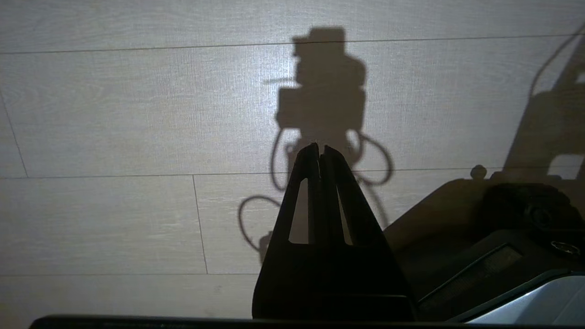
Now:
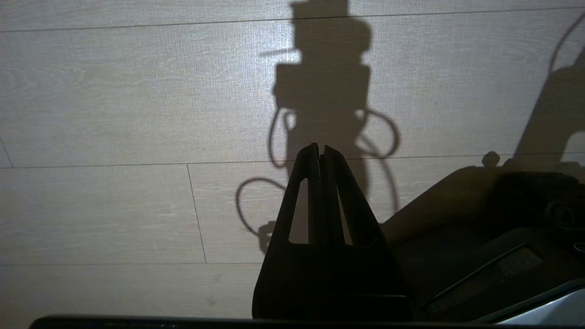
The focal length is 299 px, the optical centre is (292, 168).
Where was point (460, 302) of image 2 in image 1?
[449, 299]
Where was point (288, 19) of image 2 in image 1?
[289, 43]
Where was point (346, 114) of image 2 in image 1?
[342, 129]
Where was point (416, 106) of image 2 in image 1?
[406, 122]
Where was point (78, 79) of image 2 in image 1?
[96, 95]
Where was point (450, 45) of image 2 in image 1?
[435, 67]
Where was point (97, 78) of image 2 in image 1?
[113, 94]
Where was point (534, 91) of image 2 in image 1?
[514, 109]
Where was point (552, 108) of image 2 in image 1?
[531, 124]
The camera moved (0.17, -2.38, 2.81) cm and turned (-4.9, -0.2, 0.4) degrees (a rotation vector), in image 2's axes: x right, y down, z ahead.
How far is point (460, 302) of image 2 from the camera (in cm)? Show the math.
In image 1: (449, 299)
Lens distortion: small
With the camera's turn undone = (449, 299) rotated by (4.9, 0.2, -0.4) degrees = (446, 269)
Parallax in y = 269 − 302 = -33 px
Pixels from centre = 269 − 168 = 101 px
Depth = (focal length × move down − pixels from centre × move ahead) / parallax = (299 × (-2.38) − 101 × 2.81) / (-33) = (-711.62 − 283.81) / (-33) = -995.43 / (-33) = 30.2 cm
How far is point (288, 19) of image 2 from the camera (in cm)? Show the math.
In image 1: (289, 43)
Lens distortion: small
With the camera's turn undone = (289, 43) rotated by (4.9, 0.2, -0.4) degrees = (289, 12)
Parallax in y = 12 − 19 = -7 px, too small to triangulate
Depth ≈ 38.8 cm
